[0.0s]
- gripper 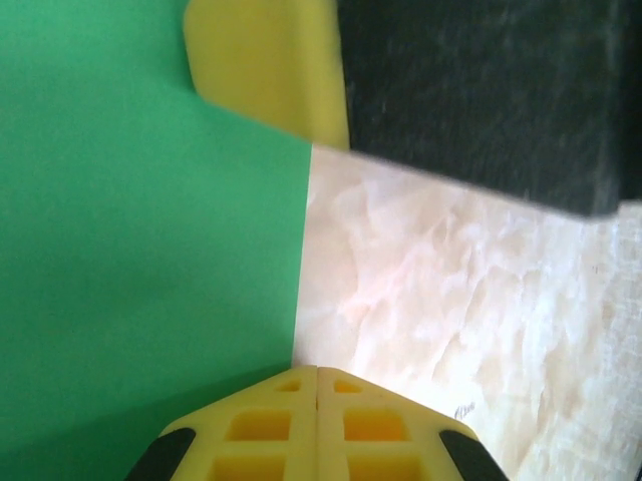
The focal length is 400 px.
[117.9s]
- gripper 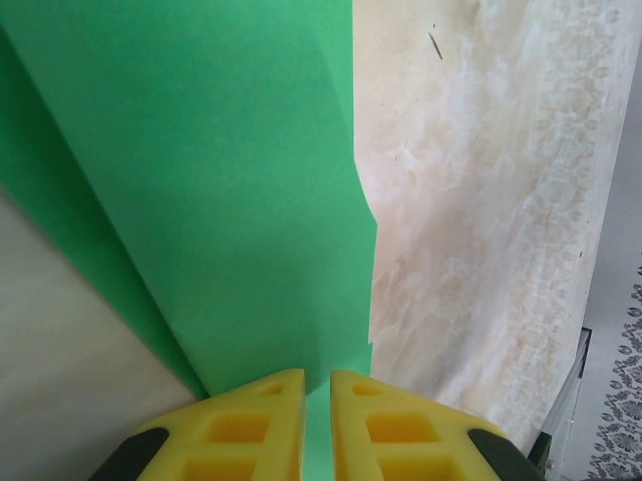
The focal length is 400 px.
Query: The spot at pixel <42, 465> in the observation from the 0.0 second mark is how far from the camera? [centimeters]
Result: Roughly 6.3 centimetres.
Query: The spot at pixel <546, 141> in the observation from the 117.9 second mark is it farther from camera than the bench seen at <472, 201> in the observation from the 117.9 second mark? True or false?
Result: true
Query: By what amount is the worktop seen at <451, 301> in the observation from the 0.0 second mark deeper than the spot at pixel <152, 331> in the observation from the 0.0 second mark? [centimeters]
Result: Something like 6.2 centimetres.
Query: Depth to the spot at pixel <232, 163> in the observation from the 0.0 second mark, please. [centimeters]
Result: Maybe 8.0 centimetres.
